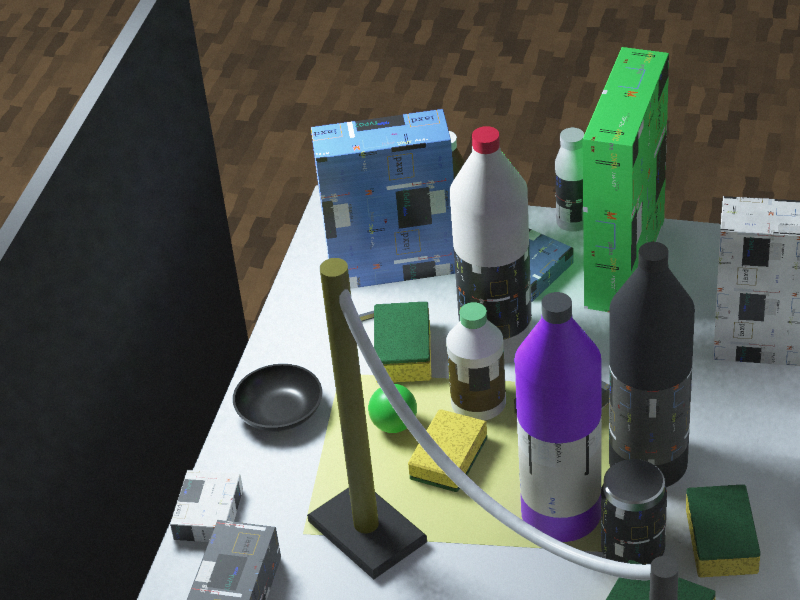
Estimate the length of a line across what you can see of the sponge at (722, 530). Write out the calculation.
Real span ~ 6.8 cm
Opposite edges: (691, 536), (754, 525)
Span in the image = sqrt((754 - 691)**2 + (536 - 525)**2) = 64 px
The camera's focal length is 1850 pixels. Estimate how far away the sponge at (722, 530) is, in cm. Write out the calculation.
Depth = focal length * real span / span in the image = 1850 * 6.8 / 64 = 196.6 cm
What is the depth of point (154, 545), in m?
2.449
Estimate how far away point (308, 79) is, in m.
3.976
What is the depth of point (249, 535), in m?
1.979
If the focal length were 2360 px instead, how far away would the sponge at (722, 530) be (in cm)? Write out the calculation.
Depth = focal length * real span / span in the image = 2360 * 6.8 / 64 = 250.8 cm
